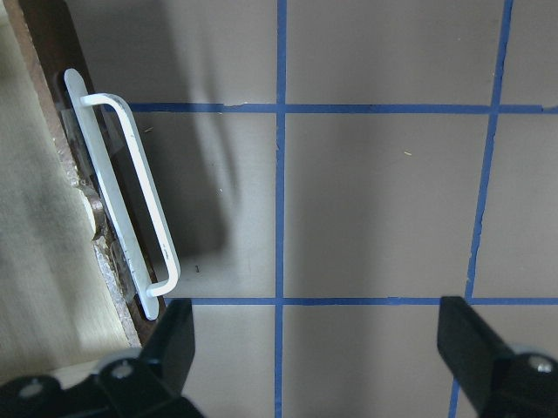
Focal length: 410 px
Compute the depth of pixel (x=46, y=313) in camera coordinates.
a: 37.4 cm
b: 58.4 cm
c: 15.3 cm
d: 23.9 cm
a
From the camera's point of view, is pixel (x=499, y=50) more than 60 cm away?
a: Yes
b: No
b
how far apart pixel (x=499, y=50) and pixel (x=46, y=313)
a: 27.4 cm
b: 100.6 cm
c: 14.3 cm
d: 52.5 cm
d
